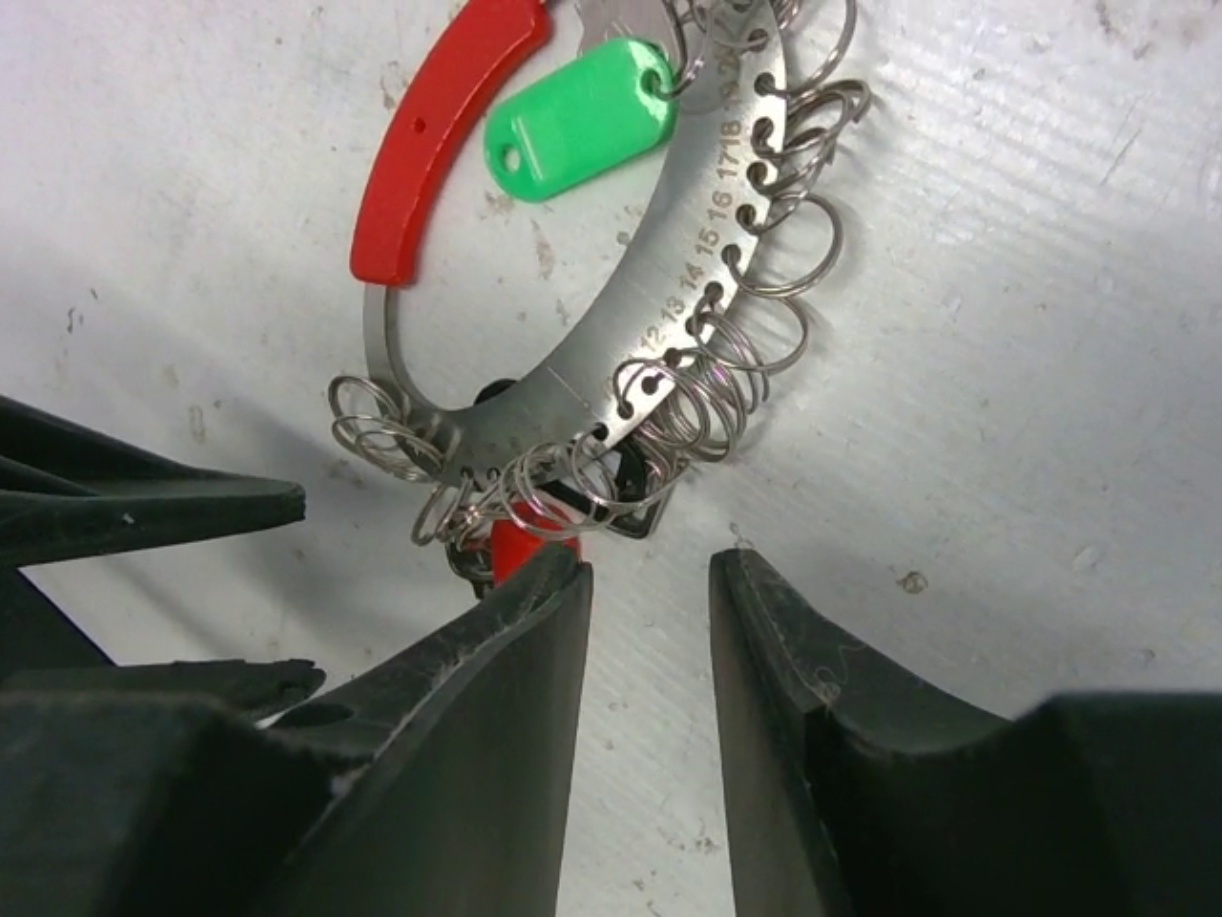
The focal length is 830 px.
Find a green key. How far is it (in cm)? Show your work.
Pixel: (587, 119)
Opposite edges: (556, 71), (605, 168)
Size in the image = sqrt((605 - 556)**2 + (168 - 71)**2) = 109 px
Actual size ~ 2.2 cm
Depth = focal length * actual size / size in the image = 830 * 2.2 / 109 = 16.8 cm
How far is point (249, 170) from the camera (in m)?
0.221
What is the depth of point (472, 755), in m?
0.067
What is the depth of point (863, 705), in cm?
7.5
